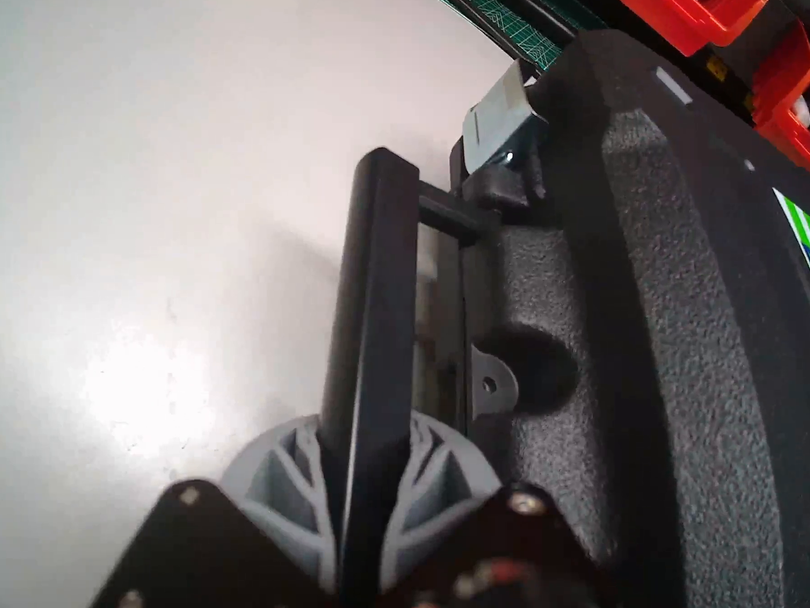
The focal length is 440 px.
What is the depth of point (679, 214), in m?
0.114
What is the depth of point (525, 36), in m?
0.363
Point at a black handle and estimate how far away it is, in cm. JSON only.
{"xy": [370, 343], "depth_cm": 10.9}
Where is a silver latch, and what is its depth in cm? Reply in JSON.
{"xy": [496, 122], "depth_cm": 16.3}
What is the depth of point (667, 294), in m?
0.104
